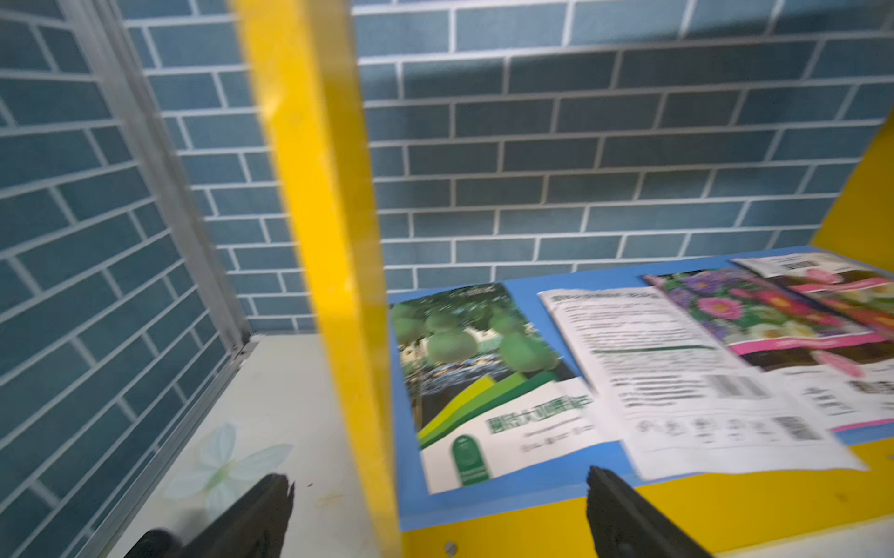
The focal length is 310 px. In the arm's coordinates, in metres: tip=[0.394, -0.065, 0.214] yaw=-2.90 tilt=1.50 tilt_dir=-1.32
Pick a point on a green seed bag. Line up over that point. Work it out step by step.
Green seed bag: at (483, 377)
Where the gripper would land: below the image
Offset right in the image ≈ 0.029 m
Offset up in the image ≈ 0.096 m
Image right, in the arm's axes = (cos(yaw), sin(yaw)) = (cos(-2.90), sin(-2.90)) = (-0.971, -0.239)
Image up, in the arm's axes = (-sin(yaw), cos(yaw)) = (0.239, -0.971)
Move = offset right × image right + offset up × image up = 0.029 × (-0.971, -0.239) + 0.096 × (0.239, -0.971) = (-0.005, -0.100) m
New position = tip + move = (0.394, -0.065) + (-0.005, -0.100) = (0.389, -0.165) m
Length of the move = √((-0.005)² + (-0.100)²) = 0.100 m
Already lined up (within 0.02 m)? 0.100 ≥ 0.02, so no
